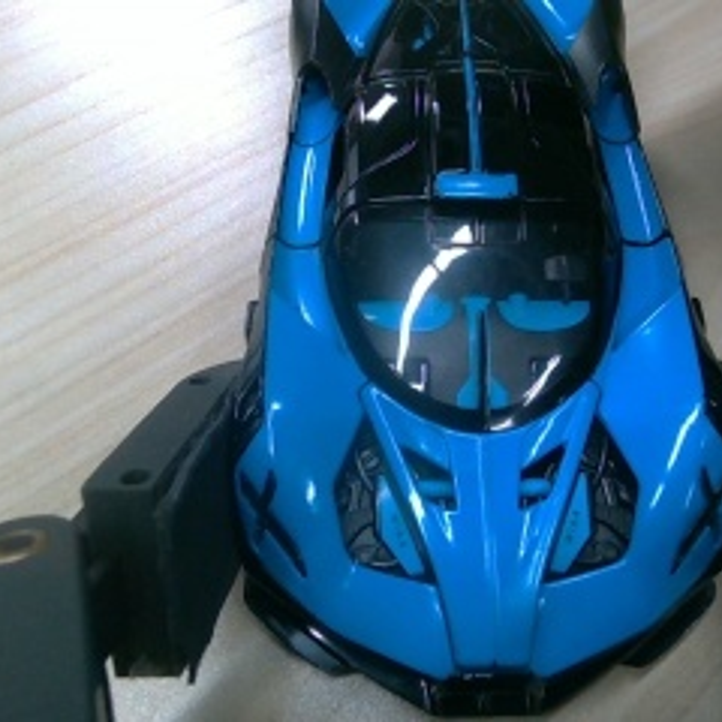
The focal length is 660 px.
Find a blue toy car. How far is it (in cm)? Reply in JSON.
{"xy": [485, 473], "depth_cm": 7.5}
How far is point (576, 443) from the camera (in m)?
0.076
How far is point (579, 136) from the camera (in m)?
0.091
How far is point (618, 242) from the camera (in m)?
0.089
